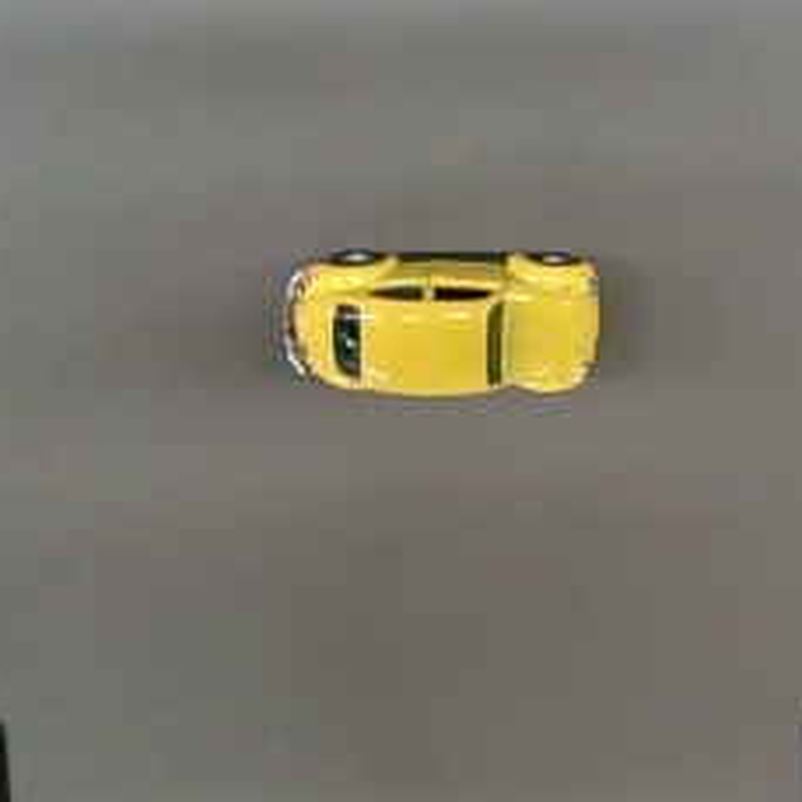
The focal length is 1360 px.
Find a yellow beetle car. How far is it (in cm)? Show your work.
Position in the image: (383, 323)
Endpoints: (285, 320), (596, 326)
Apparent span = sqrt((596 - 285)^2 + (326 - 320)^2) = 311 px
Real span: about 10.6 cm
Distance = focal length * real span / apparent span = 1360 * 10.6 / 311 = 46.4 cm
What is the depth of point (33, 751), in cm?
53.2
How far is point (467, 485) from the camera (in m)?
0.506
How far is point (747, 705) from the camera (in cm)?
53.9
